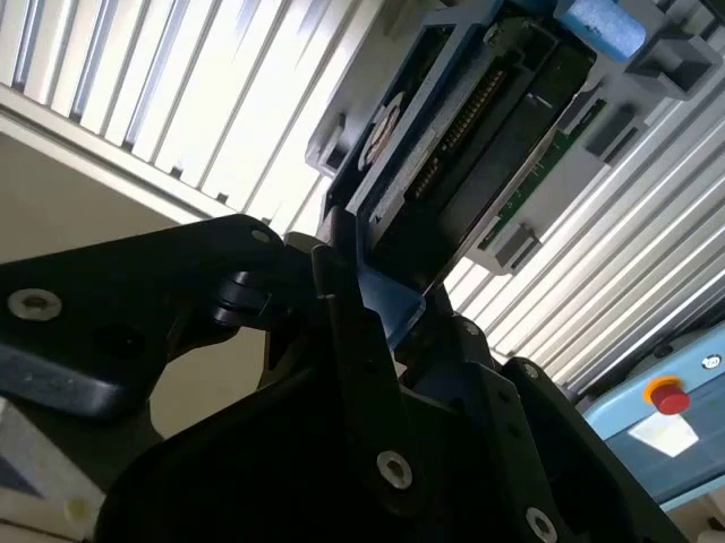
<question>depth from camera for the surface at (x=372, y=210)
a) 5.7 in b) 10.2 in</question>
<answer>a</answer>
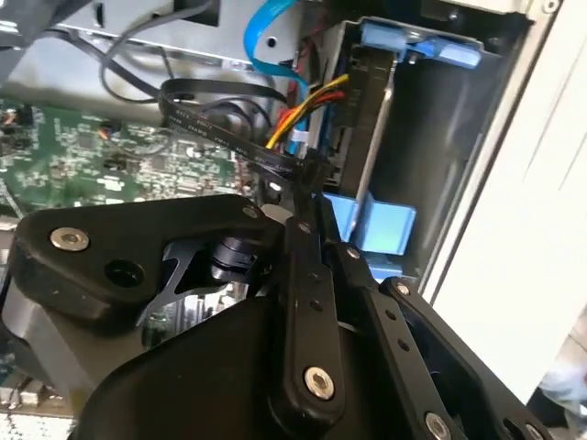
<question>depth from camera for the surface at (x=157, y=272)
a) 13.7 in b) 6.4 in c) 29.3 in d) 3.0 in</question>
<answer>d</answer>
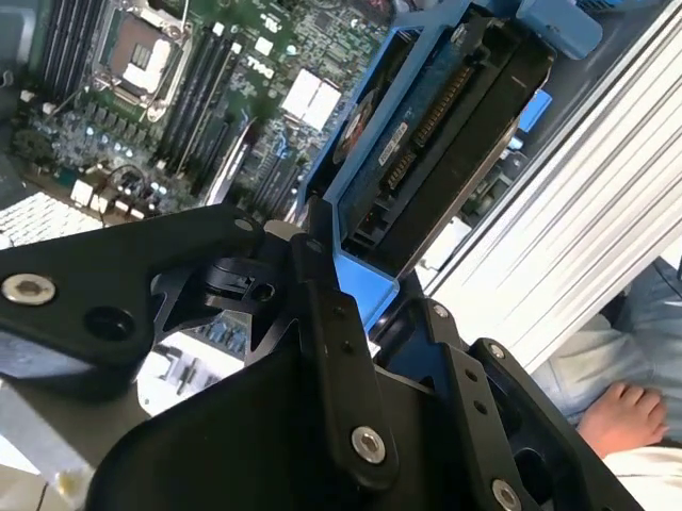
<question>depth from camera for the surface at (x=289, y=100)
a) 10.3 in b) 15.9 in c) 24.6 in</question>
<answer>b</answer>
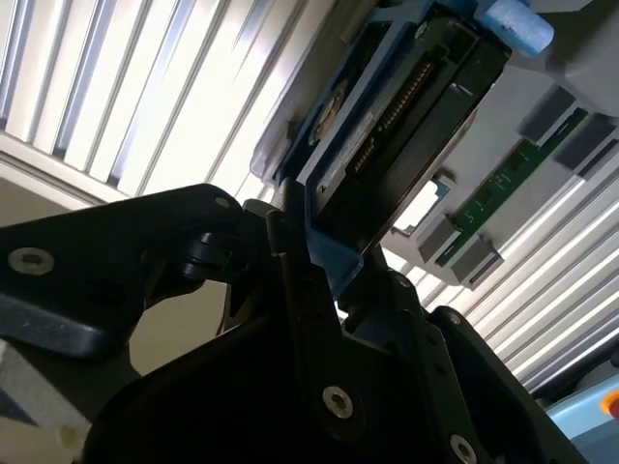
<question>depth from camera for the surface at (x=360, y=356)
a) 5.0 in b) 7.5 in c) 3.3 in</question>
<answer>c</answer>
